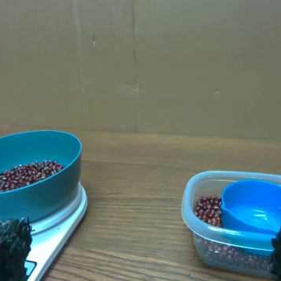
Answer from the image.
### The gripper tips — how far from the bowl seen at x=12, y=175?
~34.9 centimeters

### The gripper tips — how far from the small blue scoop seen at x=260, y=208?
~25.5 centimeters

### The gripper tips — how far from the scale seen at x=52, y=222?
~26.6 centimeters

